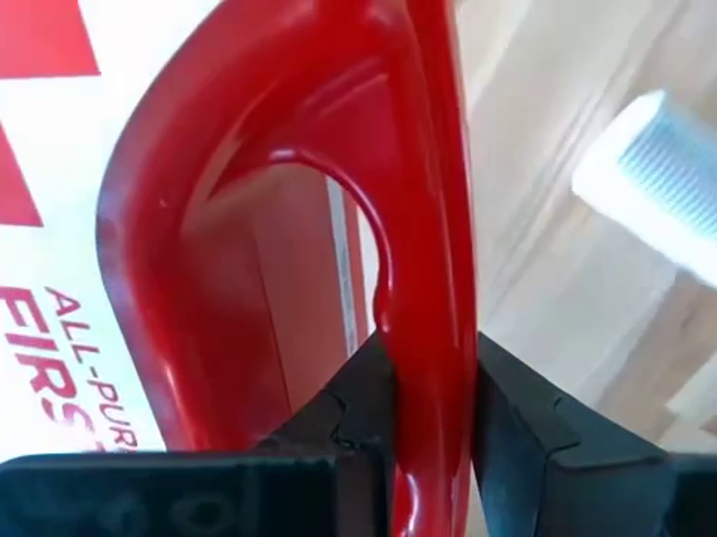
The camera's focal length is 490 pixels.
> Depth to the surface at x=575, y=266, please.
0.255 m.
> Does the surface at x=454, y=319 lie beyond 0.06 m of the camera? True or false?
True.
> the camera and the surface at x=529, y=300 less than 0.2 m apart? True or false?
False.
